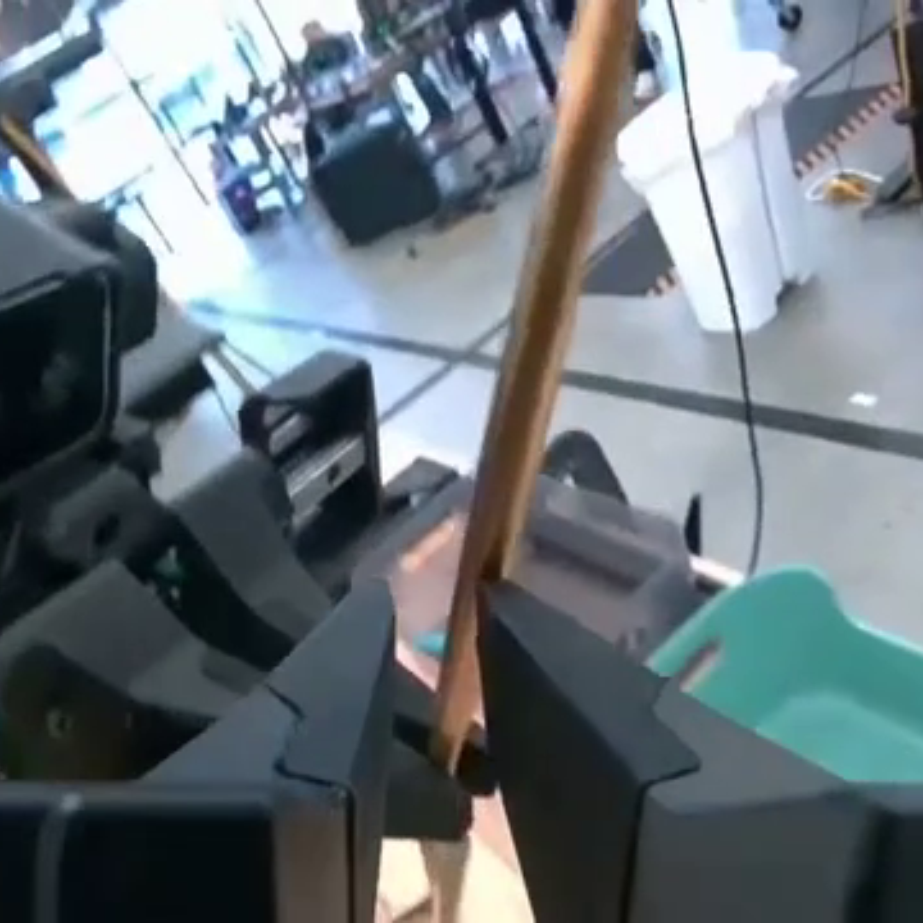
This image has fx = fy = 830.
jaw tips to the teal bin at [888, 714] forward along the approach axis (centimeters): 21.9
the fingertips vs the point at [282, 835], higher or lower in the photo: higher
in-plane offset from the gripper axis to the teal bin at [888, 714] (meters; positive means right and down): (0.230, 0.186)
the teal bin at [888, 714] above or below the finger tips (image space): below
